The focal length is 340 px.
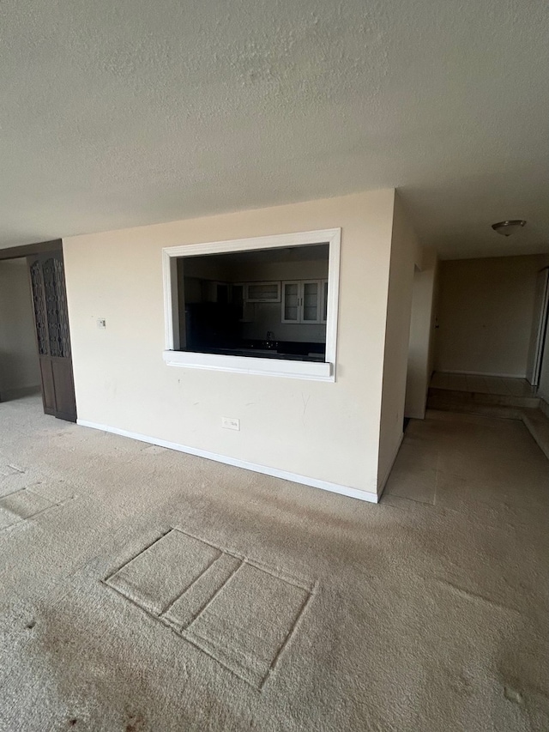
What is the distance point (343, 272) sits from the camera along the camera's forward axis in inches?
96.1

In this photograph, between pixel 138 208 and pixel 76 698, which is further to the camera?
pixel 138 208

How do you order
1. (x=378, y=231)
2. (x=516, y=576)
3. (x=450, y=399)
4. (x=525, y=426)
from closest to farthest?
(x=516, y=576)
(x=378, y=231)
(x=525, y=426)
(x=450, y=399)

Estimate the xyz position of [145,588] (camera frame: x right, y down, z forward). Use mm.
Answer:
(-661, 1137, 1738)

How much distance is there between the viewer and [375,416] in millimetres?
2479

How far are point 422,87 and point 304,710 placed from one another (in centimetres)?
224

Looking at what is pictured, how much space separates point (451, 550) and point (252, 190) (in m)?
2.59

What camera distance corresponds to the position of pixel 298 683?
1296 millimetres

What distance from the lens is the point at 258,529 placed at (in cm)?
221

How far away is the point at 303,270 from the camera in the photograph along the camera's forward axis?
17.4 ft

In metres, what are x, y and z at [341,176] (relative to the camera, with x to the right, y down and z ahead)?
(0.40, -1.12, 2.02)

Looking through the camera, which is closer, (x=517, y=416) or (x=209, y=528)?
(x=209, y=528)

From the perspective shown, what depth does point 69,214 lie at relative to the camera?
289 centimetres

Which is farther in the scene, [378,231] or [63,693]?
[378,231]

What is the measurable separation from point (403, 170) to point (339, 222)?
59 centimetres

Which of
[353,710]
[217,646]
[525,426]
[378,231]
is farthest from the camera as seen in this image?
[525,426]

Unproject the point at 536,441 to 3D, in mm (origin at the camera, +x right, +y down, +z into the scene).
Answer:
(2760, 795, 3578)

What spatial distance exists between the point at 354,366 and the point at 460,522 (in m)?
1.27

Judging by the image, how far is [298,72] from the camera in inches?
44.4

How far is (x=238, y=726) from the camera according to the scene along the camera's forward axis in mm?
1155

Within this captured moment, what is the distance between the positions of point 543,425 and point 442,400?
4.02ft

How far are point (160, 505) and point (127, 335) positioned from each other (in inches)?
74.8

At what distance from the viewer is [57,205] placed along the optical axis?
262 cm
